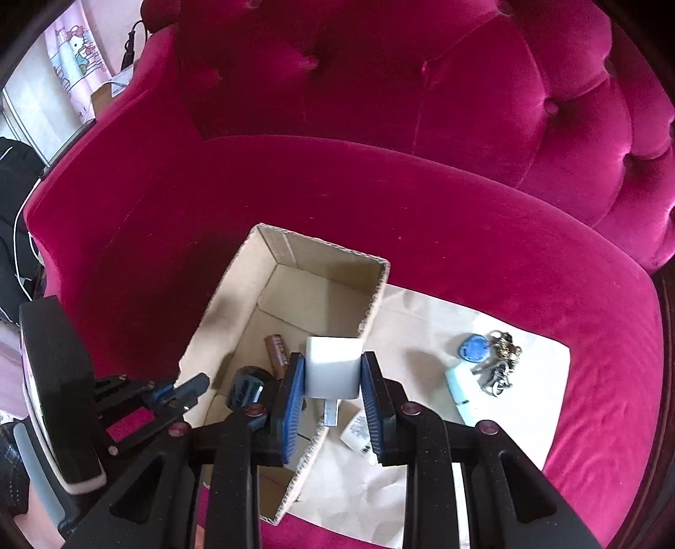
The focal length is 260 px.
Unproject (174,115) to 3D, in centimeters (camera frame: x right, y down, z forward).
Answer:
(-32.5, -37.0, 37.2)

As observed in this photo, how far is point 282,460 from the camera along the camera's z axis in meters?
0.062

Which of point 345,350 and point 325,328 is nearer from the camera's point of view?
point 345,350

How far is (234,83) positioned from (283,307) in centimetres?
41.6

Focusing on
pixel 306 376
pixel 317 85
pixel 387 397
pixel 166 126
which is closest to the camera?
pixel 387 397

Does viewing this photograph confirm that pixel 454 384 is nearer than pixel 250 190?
Yes

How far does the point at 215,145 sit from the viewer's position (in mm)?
408

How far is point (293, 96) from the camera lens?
1.084 feet

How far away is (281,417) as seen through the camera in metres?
0.074

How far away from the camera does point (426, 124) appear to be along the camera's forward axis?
29.9cm

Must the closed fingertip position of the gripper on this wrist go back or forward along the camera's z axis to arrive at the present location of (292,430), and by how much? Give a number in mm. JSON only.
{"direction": "back", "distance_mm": 52}

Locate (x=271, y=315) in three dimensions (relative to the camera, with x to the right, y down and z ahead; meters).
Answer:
(-0.060, 0.021, 0.254)

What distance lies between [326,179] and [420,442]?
330 millimetres

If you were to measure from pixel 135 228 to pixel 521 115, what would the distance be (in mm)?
616

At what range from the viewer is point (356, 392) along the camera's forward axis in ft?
0.384

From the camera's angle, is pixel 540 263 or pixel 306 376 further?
pixel 540 263

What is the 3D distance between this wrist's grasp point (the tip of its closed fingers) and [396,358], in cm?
11.9

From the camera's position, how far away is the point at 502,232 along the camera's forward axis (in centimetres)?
26.7

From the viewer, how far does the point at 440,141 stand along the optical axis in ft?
1.023

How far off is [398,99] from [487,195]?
0.183 m

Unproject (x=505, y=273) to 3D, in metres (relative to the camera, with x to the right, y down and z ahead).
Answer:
(0.194, -0.023, 0.247)

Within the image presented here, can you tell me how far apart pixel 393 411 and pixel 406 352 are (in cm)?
16.3

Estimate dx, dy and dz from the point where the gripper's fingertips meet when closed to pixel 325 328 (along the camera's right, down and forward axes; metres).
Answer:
(-0.008, -0.005, 0.113)

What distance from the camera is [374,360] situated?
0.112m

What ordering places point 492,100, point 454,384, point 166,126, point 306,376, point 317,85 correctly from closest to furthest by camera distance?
point 306,376 → point 454,384 → point 492,100 → point 317,85 → point 166,126

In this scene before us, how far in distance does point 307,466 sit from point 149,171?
54.9cm

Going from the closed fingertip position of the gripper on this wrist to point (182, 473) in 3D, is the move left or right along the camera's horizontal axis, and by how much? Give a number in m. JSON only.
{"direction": "left", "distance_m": 0.040}
